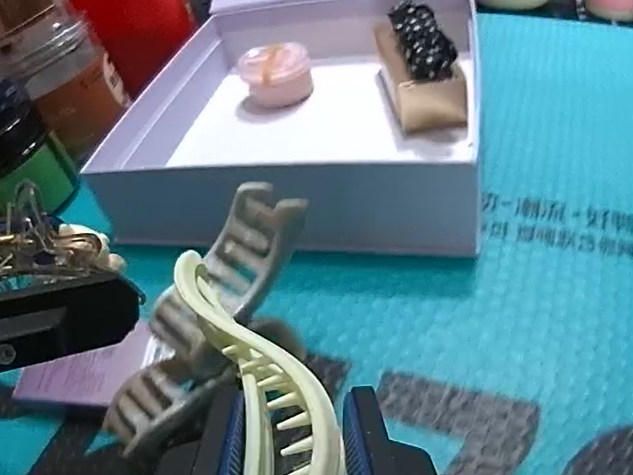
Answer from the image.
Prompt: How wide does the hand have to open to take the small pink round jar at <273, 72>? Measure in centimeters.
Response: approx. 4.8 cm

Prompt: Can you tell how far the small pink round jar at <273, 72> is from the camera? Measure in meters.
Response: approx. 0.372 m

